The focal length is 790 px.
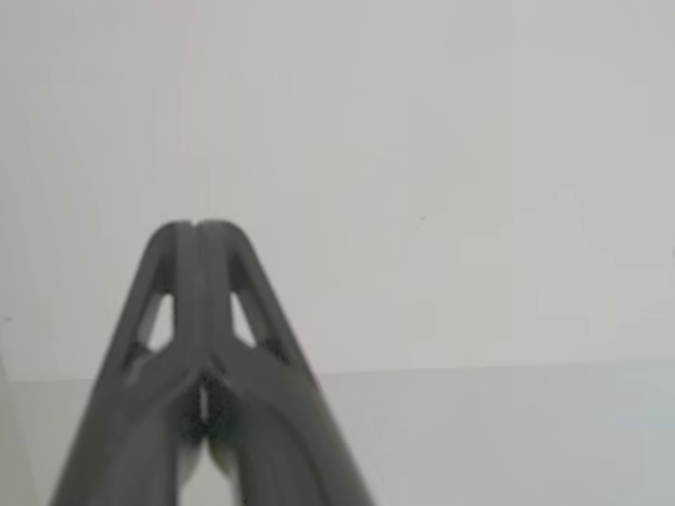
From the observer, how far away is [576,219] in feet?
2.24

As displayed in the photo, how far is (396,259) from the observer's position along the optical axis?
27.61 inches

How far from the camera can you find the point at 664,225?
69.7 centimetres

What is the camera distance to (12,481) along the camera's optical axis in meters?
0.57

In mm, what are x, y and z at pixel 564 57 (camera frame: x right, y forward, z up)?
(159, 577, 139)

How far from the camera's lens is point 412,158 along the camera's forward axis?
2.059ft

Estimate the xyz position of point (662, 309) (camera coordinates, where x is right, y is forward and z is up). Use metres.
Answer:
(0.282, 0.767, -0.046)

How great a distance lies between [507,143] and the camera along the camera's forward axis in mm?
625

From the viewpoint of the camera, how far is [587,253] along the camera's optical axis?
0.71 meters

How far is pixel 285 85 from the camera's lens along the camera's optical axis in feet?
1.87

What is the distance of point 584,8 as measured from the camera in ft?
1.81

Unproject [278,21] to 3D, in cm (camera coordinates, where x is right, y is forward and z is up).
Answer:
(-4.0, 53.3, 16.0)
